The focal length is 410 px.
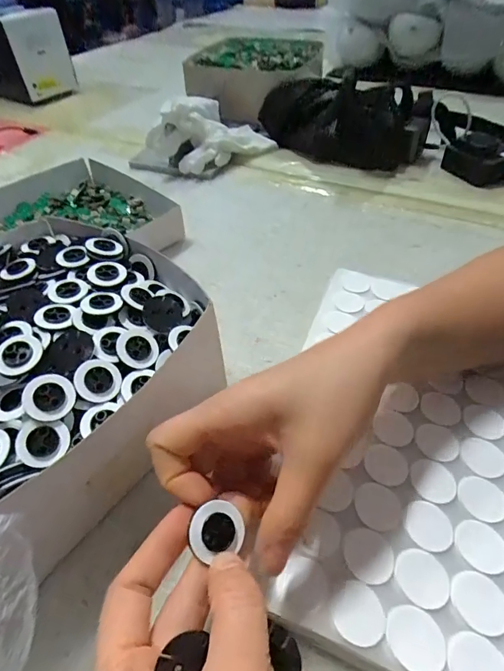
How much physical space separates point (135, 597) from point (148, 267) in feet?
0.726

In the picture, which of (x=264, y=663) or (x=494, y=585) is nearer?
(x=264, y=663)

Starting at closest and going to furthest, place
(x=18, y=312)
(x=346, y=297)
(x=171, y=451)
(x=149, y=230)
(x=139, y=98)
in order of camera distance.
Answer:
(x=171, y=451) < (x=18, y=312) < (x=346, y=297) < (x=149, y=230) < (x=139, y=98)

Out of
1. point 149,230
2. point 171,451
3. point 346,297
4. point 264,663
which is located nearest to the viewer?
point 264,663

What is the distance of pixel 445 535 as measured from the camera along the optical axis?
0.233 metres

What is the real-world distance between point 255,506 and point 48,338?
16.5cm

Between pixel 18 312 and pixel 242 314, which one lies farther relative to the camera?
pixel 242 314

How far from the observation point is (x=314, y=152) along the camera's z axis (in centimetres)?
77.1

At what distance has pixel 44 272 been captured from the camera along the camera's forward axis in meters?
0.310

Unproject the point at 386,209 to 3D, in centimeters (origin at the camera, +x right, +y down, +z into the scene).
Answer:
(17.2, -16.2, 52.3)

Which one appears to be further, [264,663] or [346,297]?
[346,297]

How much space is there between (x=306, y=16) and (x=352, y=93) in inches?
42.73

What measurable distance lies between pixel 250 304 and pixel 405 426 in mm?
192

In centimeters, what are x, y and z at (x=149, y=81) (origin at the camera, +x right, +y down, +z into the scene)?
(-28.6, -70.8, 113.9)

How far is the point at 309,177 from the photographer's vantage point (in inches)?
22.99

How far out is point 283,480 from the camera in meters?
0.189

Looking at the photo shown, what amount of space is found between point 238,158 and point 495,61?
535mm

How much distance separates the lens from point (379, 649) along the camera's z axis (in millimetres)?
198

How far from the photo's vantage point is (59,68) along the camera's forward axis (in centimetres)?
83.2

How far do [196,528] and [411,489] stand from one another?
0.463 ft

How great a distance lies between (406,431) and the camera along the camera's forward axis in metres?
0.280

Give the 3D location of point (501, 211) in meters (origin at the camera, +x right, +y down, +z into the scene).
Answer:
(0.313, -0.155, 0.514)

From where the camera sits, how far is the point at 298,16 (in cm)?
146.5
